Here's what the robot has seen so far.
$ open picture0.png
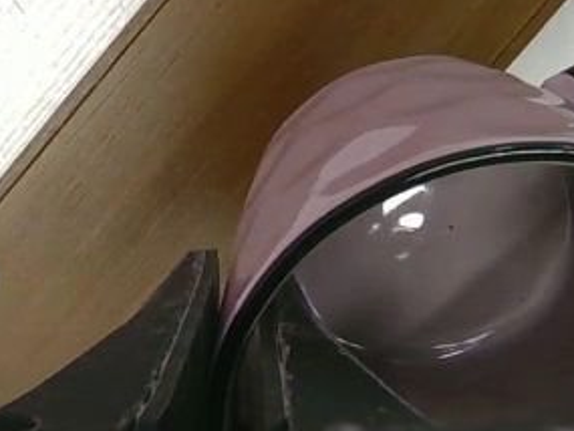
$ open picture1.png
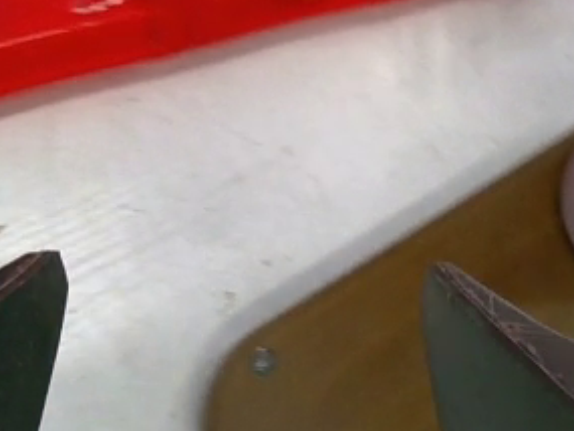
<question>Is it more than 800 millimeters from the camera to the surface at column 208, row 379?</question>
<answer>No</answer>
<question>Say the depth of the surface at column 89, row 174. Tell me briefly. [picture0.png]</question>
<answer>Roughly 244 millimeters.</answer>
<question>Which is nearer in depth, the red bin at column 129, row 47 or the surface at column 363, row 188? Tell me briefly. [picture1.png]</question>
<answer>The red bin at column 129, row 47 sits closer.</answer>
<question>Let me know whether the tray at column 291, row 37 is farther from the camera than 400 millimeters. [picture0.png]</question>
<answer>No</answer>
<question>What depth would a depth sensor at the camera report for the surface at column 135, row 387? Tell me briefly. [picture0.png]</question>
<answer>I'd estimate 86 millimeters.</answer>
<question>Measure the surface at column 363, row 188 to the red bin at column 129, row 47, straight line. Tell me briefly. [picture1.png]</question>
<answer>Straight line: 135 millimeters.</answer>
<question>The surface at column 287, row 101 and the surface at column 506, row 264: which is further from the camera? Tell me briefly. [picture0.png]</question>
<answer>The surface at column 287, row 101 is the more distant one.</answer>
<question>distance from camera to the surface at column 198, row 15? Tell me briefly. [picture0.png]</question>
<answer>That's 239 millimeters.</answer>
